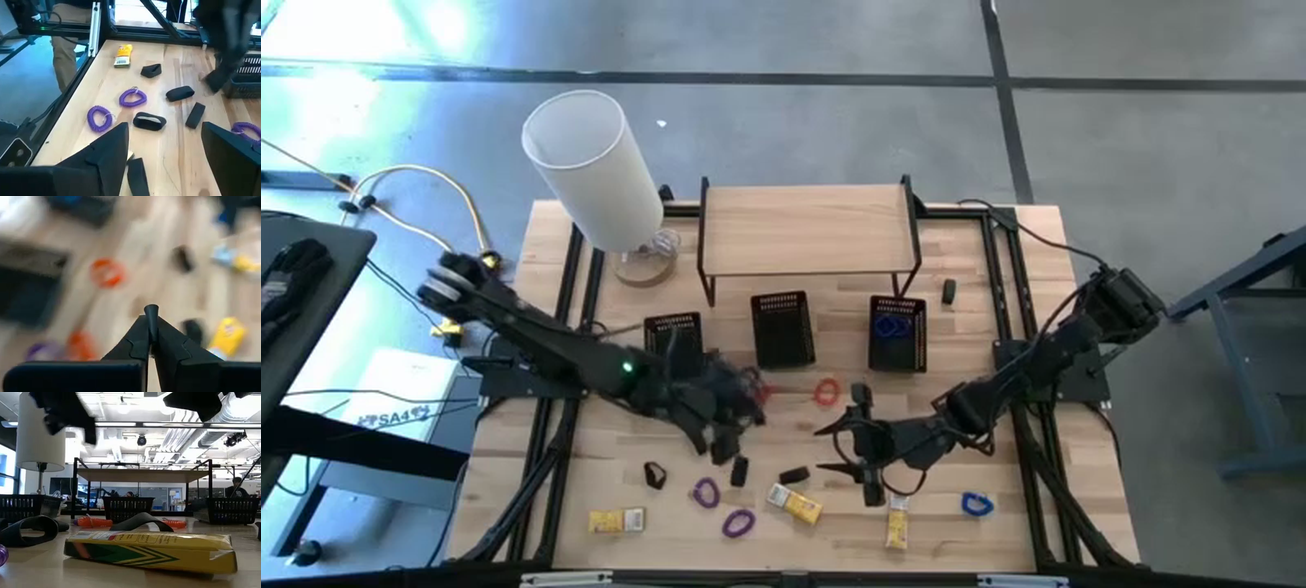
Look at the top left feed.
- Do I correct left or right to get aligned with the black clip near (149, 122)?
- left
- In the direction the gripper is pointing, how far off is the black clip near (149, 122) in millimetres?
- 176 mm
